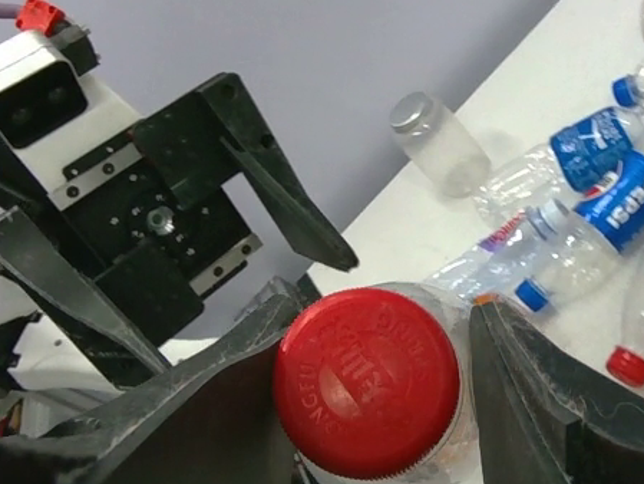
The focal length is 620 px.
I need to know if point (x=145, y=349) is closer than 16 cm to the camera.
No.
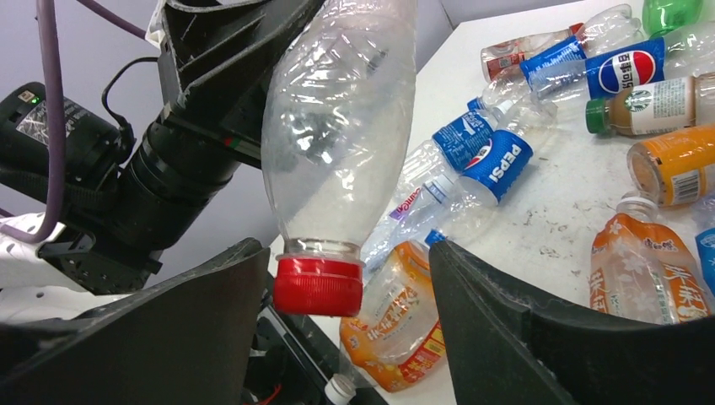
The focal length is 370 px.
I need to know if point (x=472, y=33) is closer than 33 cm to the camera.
No.
